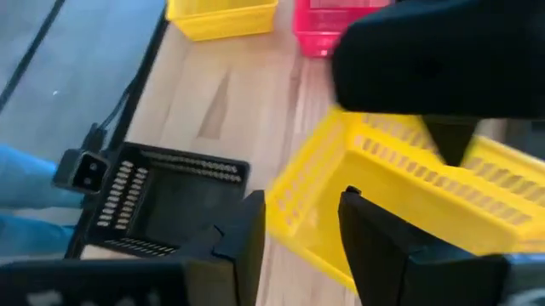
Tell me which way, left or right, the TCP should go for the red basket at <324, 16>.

right

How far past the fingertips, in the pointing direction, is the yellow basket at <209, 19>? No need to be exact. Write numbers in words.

thirty-three centimetres

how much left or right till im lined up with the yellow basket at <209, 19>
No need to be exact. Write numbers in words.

left: eleven centimetres

